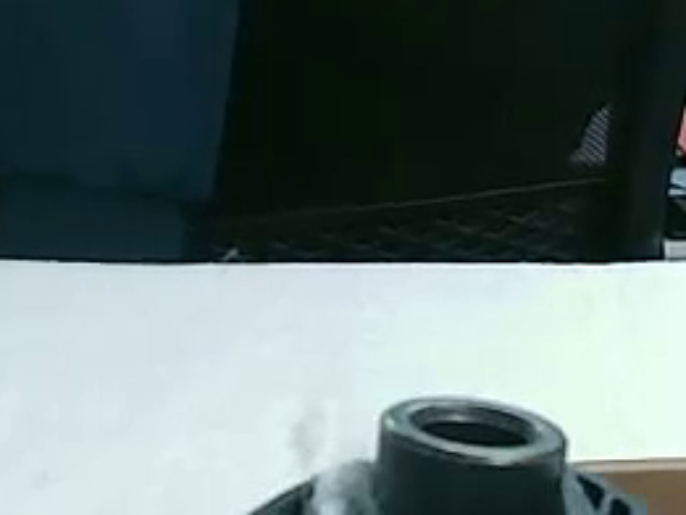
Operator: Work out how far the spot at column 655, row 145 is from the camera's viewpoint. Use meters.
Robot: 0.799 m
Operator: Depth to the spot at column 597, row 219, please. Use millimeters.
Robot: 871 mm
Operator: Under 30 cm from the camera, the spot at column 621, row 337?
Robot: no
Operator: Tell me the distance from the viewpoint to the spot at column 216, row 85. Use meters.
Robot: 0.585 m
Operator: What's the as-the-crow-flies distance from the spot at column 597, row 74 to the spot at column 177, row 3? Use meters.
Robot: 0.307 m
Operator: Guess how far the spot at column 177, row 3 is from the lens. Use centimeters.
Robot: 55.8 cm
